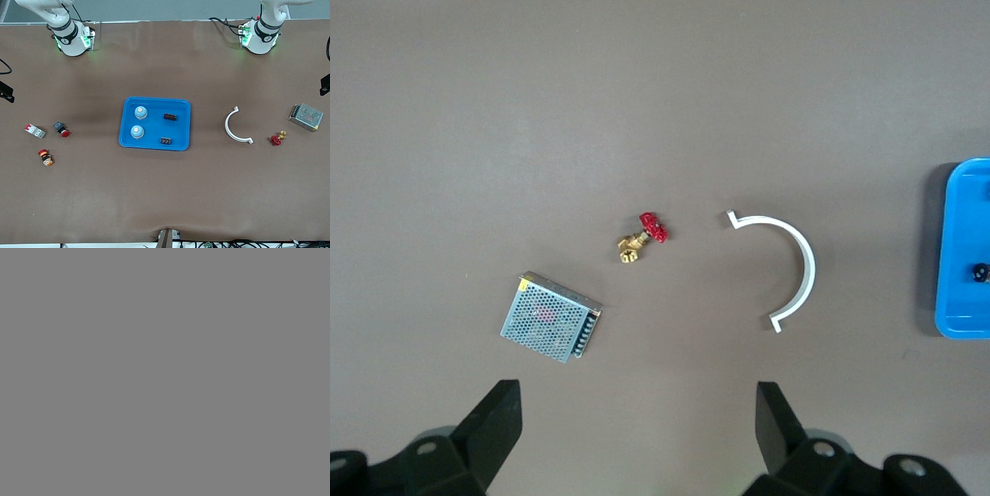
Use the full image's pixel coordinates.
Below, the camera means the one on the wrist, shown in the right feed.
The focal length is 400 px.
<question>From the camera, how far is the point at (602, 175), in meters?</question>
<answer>0.592 m.</answer>
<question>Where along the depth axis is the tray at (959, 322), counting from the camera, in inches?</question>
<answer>23.7 in.</answer>
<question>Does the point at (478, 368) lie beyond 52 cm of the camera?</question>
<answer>Yes.</answer>
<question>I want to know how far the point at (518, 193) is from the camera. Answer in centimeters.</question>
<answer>60.1 cm.</answer>
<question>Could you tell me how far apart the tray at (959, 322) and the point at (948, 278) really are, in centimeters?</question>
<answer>8.4 cm.</answer>
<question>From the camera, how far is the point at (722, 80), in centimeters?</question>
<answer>56.4 cm.</answer>
